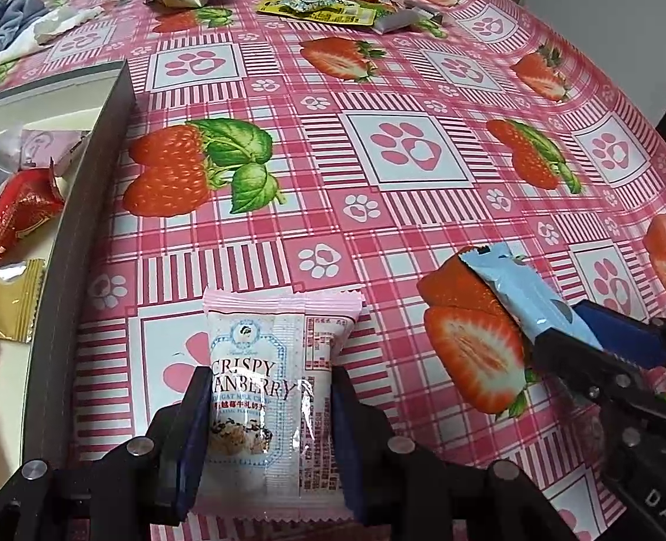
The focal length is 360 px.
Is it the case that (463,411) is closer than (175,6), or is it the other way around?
(463,411)

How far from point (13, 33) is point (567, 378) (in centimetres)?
58.7

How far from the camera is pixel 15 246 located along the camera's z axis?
0.131m

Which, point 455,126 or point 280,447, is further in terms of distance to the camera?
point 455,126

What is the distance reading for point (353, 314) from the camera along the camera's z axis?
12.4 cm

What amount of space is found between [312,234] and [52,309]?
0.389 ft

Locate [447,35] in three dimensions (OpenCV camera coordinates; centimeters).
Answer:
(15.3, -28.6, 36.2)

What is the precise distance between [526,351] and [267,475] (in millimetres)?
135

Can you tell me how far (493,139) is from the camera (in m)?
0.245

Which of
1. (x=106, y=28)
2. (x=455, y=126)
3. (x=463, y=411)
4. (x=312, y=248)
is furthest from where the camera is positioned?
(x=106, y=28)

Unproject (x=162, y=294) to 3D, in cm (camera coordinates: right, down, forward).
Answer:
(-7.2, 1.0, 14.2)

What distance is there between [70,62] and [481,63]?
16.66 inches

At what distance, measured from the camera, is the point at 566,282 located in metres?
0.190

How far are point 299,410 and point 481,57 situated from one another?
1.368 ft

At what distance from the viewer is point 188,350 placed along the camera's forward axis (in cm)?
13.2

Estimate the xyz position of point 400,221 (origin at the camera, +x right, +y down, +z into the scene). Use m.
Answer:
(0.035, -0.026, 0.185)

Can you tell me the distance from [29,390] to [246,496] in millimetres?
77

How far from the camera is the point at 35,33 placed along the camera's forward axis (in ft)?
0.760

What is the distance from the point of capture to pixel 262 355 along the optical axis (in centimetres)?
10.6

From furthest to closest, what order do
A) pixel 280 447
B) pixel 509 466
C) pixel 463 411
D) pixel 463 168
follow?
pixel 463 168 > pixel 463 411 > pixel 280 447 > pixel 509 466

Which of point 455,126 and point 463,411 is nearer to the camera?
point 463,411

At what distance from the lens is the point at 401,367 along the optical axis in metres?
0.145

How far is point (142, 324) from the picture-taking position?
0.133 m
